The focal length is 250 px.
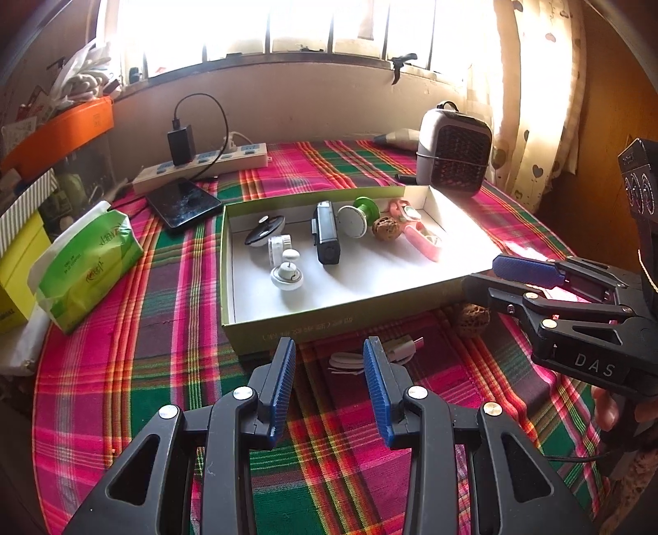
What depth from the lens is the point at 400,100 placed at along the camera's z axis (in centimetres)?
50.7

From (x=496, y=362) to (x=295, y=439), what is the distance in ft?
0.516

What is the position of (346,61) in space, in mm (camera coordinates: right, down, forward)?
(41, -496, 416)

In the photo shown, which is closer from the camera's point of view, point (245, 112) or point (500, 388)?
point (500, 388)

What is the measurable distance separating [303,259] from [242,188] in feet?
0.585

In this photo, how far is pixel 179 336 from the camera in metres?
0.165

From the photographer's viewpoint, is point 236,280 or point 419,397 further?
point 236,280

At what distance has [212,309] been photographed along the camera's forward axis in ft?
0.603

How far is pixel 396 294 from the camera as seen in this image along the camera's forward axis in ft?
0.518

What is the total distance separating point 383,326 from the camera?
18.1 centimetres

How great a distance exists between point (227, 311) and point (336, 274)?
0.097 metres

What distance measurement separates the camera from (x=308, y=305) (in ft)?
0.626

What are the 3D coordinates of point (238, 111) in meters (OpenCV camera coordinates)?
(-0.195, -0.365, 0.434)

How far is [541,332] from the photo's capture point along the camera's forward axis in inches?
2.93

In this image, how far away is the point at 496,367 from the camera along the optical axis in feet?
0.512

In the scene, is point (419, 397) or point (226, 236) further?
point (226, 236)

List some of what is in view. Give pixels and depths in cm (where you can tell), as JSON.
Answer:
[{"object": "pink case", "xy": [419, 232], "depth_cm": 25.2}, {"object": "plaid tablecloth", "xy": [123, 362], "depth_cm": 14.2}, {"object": "green-and-white spool", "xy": [359, 213], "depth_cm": 22.9}, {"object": "black gadget", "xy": [325, 232], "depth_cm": 21.2}, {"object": "shallow box", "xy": [288, 330], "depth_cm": 15.1}, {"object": "coiled white cable", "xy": [357, 359]}]

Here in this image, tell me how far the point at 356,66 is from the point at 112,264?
0.600 m
